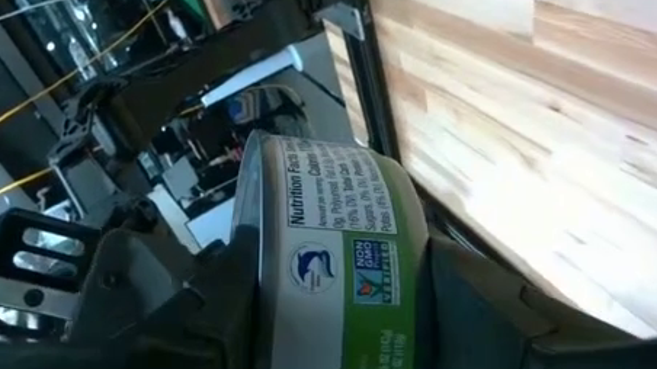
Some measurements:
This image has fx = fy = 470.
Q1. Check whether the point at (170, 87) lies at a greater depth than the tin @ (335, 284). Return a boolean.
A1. True

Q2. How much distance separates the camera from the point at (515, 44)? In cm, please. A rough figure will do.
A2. Approx. 46 cm

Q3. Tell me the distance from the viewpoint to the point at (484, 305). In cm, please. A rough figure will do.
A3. Approx. 7 cm

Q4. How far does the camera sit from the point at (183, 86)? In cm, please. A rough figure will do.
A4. Approx. 55 cm

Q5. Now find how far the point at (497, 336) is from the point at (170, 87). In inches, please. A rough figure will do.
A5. Approx. 21 in

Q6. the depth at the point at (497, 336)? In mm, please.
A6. Approx. 66 mm

